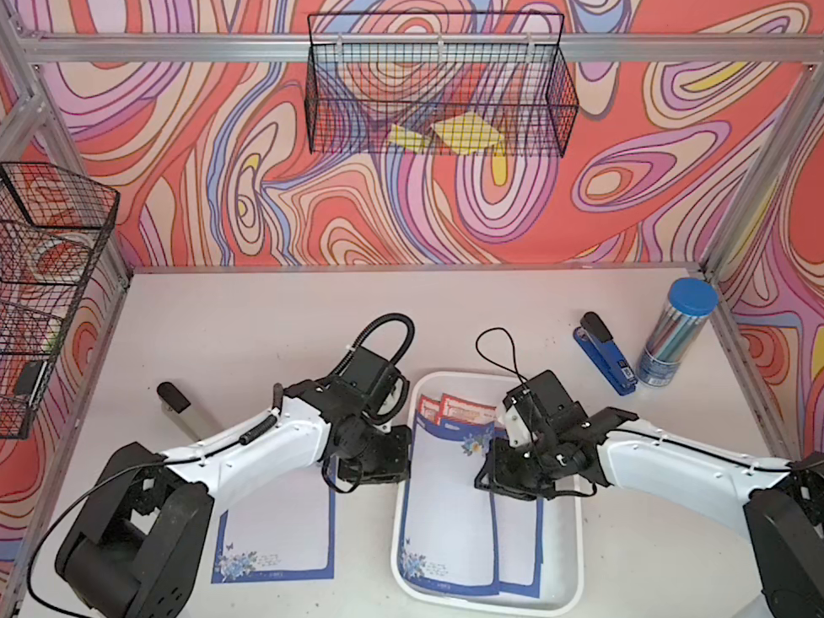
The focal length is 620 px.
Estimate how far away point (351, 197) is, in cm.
114.8
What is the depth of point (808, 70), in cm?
94.0
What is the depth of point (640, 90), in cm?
99.8
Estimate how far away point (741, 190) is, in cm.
112.7
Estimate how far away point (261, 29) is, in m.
0.919
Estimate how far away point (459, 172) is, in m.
1.118
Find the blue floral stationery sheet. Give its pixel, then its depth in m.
(271, 533), 0.896 m
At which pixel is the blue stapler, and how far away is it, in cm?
(613, 362), 104.7 cm
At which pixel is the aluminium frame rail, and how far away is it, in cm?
(35, 46), 89.0 cm
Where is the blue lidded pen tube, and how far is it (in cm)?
(691, 299), 92.6 cm
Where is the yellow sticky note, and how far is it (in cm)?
(465, 132), 92.6 cm
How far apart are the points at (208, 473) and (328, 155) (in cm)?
72.9
